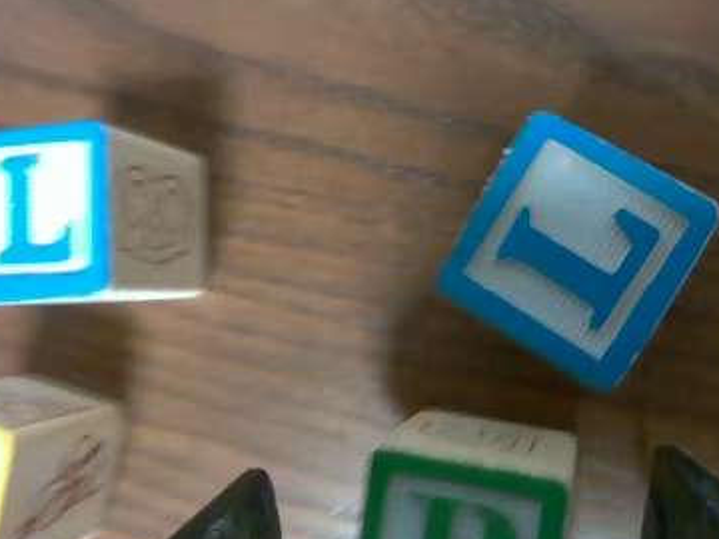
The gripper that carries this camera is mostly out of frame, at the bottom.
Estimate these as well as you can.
Q1. how much do we translate the arm in the plane at right angles to the fingers to target the blue-framed block @ (528,250)
Use a full sentence.
A1. The lateral and vertical move bringing the gripper in line with the blue-framed block @ (528,250) is 1.2 cm to the right and 3.6 cm up.

Q2. How do I reposition the tool tip sideways and up or down so it's aimed at the green-faced cube @ (472,474)? Use a full sentence.
A2. The end effector points straight at the green-faced cube @ (472,474) after shifting 0.4 cm to the right and 0.6 cm up.

Q3. Along the approach vector, what's the offset from the TCP to the blue-framed block @ (528,250)? Use a full sentence.
A3. Counting only the direction the gripper points, the blue-framed block @ (528,250) is ahead of the jaw tips by 1.5 cm.

